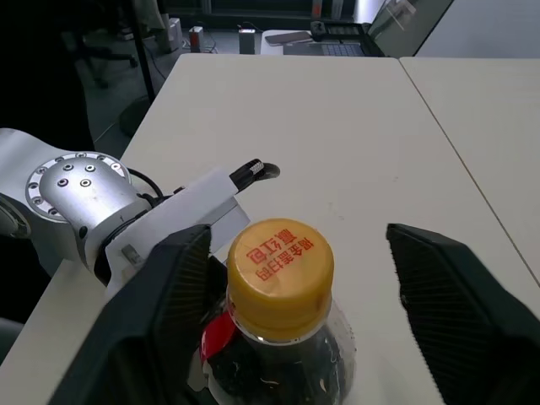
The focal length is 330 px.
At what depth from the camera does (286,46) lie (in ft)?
3.129

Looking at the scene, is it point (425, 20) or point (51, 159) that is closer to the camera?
point (51, 159)

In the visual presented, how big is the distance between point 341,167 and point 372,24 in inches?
29.99

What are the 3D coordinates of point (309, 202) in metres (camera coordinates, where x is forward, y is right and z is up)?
(0.327, 0.042, 0.001)

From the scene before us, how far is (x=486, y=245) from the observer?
0.950 ft

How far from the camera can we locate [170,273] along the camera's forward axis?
0.232 ft

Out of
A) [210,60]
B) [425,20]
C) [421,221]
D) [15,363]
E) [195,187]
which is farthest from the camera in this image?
[425,20]

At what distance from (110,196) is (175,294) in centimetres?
14.4

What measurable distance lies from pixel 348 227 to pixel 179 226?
0.636ft

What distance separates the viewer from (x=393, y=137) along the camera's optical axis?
0.409m

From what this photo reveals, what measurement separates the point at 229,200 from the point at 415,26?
79.5 centimetres

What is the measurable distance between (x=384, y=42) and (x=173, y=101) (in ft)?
2.107

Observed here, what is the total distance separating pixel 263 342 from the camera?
97 millimetres

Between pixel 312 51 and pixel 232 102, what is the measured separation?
0.573m

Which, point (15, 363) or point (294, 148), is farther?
point (294, 148)

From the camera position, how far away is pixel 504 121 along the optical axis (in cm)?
43.4

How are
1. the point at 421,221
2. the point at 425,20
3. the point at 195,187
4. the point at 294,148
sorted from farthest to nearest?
the point at 425,20
the point at 294,148
the point at 421,221
the point at 195,187

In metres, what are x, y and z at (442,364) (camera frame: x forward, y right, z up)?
(0.073, 0.039, -0.036)

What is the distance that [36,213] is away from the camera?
0.630 ft

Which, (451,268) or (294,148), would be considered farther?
(294,148)

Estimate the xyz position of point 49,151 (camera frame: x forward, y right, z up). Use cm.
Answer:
(23.0, -15.2, 3.6)

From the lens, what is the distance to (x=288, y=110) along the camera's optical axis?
45.2 cm

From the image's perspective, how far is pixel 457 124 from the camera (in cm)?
42.8
